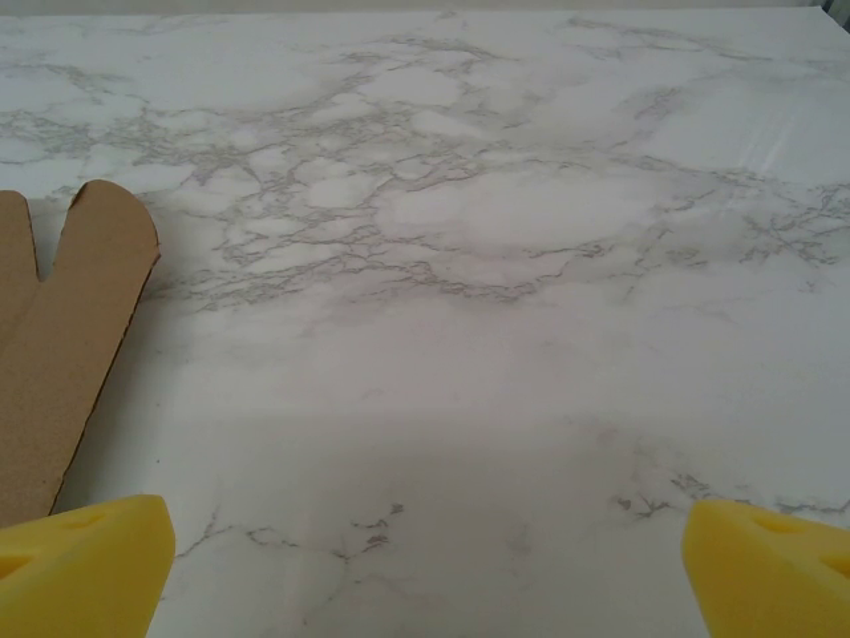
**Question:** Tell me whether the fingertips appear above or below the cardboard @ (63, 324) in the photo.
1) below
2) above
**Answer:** 1

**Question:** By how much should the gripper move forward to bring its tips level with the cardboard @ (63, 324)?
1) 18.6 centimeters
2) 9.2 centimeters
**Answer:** 2

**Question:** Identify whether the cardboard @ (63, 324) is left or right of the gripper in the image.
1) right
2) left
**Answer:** 2

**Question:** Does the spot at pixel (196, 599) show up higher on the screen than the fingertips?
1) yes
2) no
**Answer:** 2

